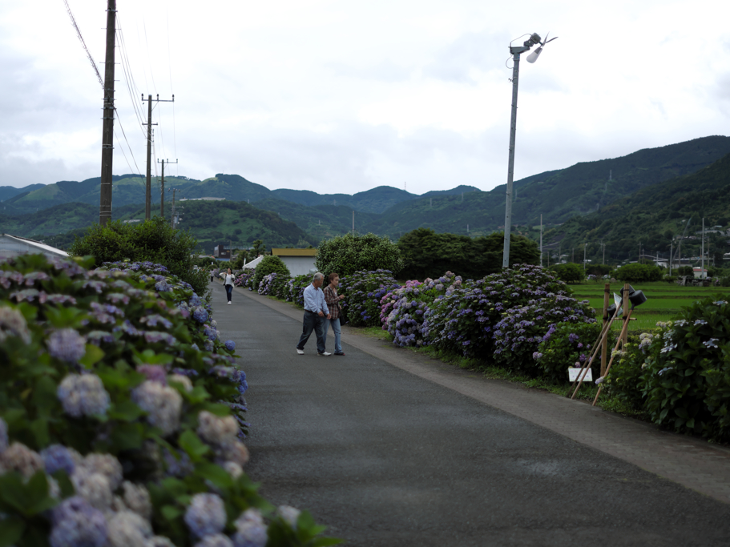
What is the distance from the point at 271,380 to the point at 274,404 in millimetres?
2183

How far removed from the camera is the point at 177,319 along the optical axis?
390 cm

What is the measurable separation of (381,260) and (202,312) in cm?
2494

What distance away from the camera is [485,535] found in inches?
186

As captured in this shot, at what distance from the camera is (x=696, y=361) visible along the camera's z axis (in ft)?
25.4

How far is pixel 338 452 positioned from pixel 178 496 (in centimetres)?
498

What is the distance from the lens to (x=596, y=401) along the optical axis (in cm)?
988

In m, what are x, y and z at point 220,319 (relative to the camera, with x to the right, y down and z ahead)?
(-5.55, 1.76, 26.62)

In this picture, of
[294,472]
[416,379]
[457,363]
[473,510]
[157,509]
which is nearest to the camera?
[157,509]

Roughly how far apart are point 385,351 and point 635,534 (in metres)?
11.9

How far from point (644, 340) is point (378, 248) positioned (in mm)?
22284

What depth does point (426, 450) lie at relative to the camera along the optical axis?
6.97 meters

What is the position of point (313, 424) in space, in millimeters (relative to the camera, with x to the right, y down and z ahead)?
(-611, 1799, 8219)

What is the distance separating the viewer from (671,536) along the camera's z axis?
4.75 meters

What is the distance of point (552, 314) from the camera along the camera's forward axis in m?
12.7

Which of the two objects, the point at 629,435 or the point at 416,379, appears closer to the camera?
the point at 629,435

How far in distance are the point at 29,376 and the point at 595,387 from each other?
9.81 metres

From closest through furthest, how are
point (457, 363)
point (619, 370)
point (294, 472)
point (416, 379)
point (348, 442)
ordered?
point (294, 472), point (348, 442), point (619, 370), point (416, 379), point (457, 363)

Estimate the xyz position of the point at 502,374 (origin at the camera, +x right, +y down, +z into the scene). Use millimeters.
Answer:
(2529, 1864, 12625)

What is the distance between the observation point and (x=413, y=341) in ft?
57.5

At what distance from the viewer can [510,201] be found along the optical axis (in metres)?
19.1

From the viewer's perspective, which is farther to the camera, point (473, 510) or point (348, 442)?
point (348, 442)
